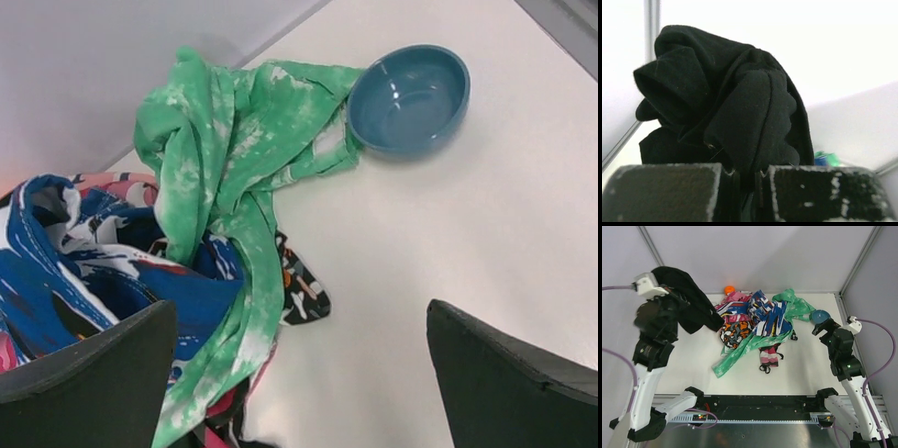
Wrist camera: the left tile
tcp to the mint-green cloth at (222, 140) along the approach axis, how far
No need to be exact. About 33 centimeters along the axis.
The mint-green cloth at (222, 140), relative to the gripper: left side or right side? Confirmed: left.
